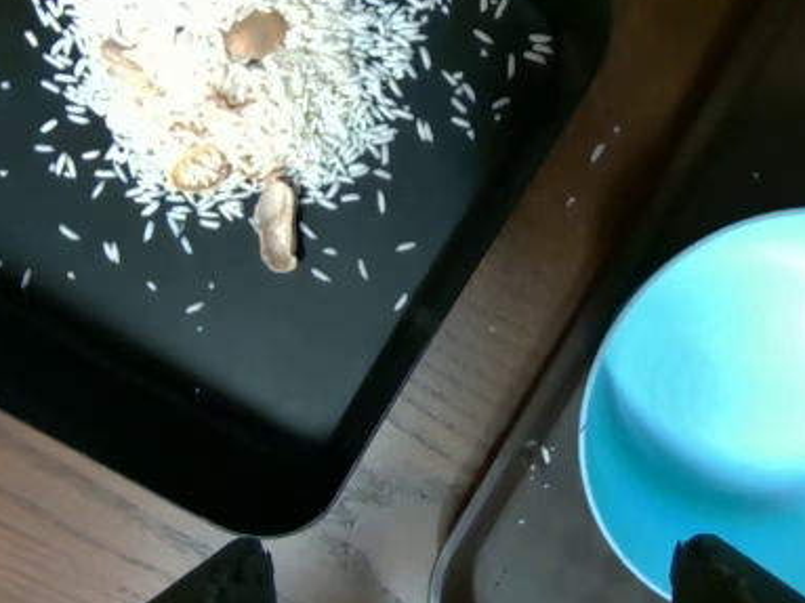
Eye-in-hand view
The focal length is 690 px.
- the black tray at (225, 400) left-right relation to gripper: Left.
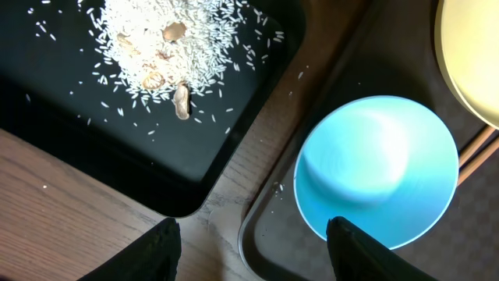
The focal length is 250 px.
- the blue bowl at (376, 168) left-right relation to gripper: Right.
